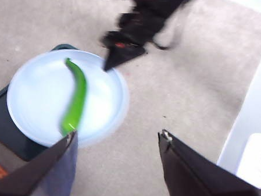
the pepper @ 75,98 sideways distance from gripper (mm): left 79
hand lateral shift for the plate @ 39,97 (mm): left 140
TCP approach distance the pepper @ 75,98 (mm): 316
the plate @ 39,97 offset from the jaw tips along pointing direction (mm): 314
